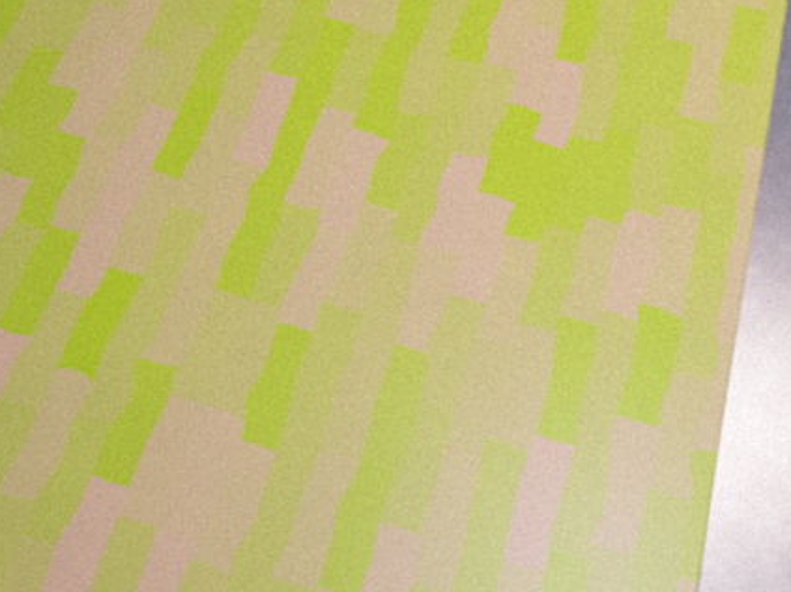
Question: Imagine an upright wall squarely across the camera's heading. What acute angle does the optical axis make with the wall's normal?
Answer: 61 deg

